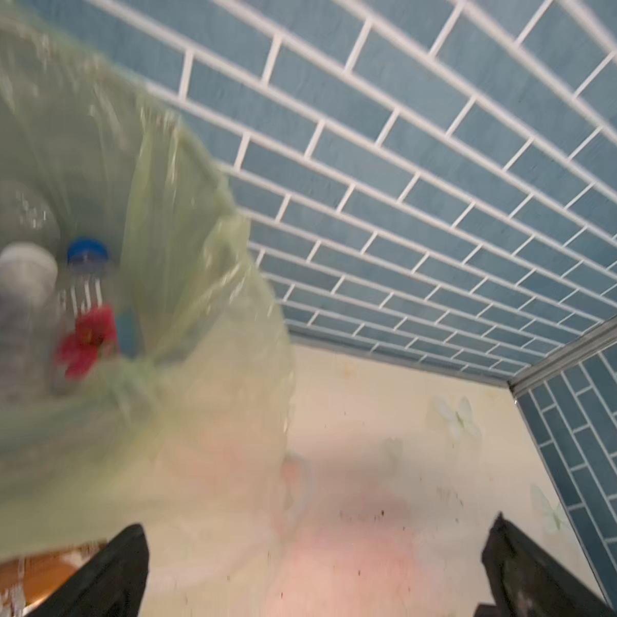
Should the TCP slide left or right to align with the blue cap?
left
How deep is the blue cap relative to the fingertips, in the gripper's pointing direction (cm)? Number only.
23.4
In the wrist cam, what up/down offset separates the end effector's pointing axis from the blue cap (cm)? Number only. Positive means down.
-2.0
